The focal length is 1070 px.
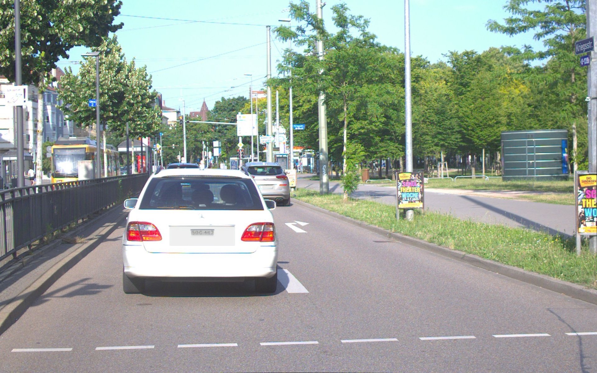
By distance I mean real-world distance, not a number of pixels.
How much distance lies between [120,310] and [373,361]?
3.78 meters

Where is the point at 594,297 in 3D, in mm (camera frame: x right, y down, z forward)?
(3260, 1246, 11638)

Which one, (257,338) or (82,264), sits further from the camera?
(82,264)

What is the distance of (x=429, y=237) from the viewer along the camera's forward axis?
20.7 metres

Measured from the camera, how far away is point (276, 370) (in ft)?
26.3

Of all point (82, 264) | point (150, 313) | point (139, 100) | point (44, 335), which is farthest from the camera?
point (139, 100)

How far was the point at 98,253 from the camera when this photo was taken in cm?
1810

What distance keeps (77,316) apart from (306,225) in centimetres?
1637

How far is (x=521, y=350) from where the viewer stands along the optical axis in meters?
8.61

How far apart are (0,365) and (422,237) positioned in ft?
44.6

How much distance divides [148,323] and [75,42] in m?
10.7

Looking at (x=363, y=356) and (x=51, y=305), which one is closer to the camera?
(x=363, y=356)

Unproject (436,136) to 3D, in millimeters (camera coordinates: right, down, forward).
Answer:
(9843, -3187, 74805)

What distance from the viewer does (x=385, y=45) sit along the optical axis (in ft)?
121

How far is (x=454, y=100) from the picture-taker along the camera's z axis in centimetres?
7505

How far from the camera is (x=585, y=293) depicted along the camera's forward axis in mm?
11901

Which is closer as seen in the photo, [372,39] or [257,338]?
[257,338]

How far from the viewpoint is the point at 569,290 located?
490 inches

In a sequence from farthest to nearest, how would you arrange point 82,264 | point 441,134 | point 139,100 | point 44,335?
point 441,134
point 139,100
point 82,264
point 44,335

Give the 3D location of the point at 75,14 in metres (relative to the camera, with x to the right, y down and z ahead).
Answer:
(-4.11, -3.12, 19.81)

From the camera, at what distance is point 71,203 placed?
20318 mm

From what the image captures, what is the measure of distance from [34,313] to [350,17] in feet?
86.8

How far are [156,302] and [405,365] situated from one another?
4.32 m
